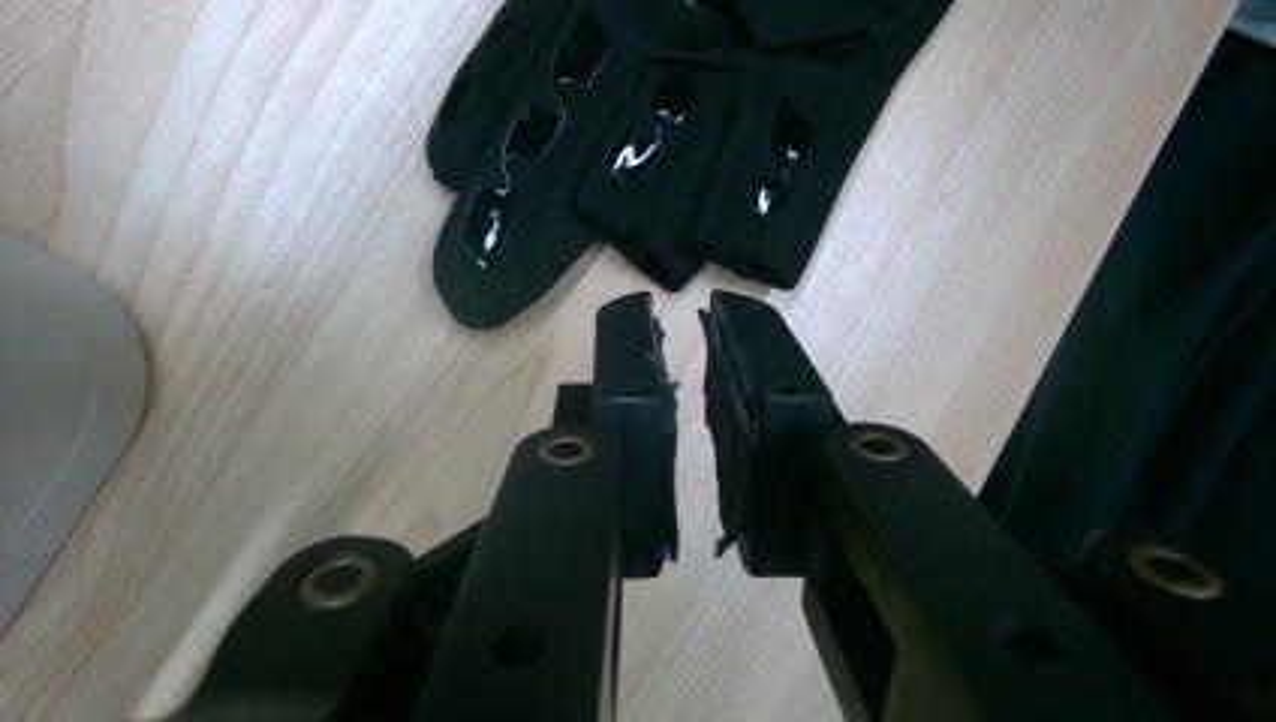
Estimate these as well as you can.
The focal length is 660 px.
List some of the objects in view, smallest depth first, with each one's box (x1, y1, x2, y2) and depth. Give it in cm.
- black fabric: [427, 0, 951, 328], 16.2 cm
- black fabric: [981, 36, 1276, 581], 20.6 cm

